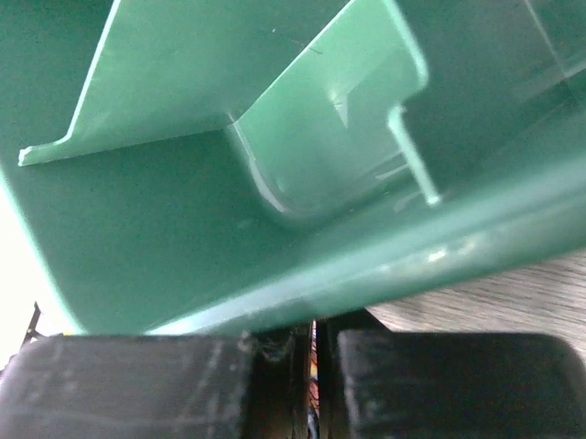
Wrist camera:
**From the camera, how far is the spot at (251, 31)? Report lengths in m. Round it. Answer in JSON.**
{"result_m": 0.11}

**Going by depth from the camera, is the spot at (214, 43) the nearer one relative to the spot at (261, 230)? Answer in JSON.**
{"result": true}

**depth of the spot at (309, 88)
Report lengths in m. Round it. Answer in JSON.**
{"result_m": 0.14}

